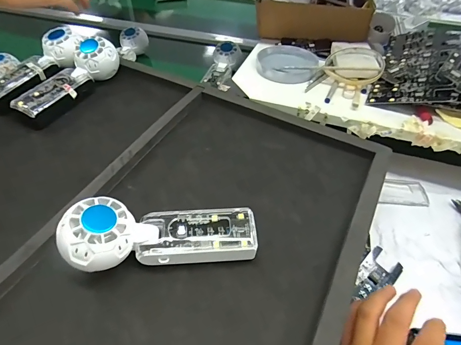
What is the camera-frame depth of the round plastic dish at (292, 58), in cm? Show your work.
Opposite edges: (256, 59), (319, 65)
Actual size parallel to the image plane ≈ 10.3 cm
Size in the image = √((319 - 256)² + (65 - 59)²) = 63 px
Focal length ≈ 310 px
Distance from the camera = focal length · actual size / size in the image = 310 · 10.3 / 63 = 50.7 cm
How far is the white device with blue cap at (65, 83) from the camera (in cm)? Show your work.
Opposite edges: (27, 116), (113, 43)
Actual size parallel to the image plane ≈ 16.1 cm
Size in the image = √((113 - 27)² + (116 - 43)²) = 113 px
Distance from the camera = focal length · actual size / size in the image = 310 · 16.1 / 113 = 44.2 cm
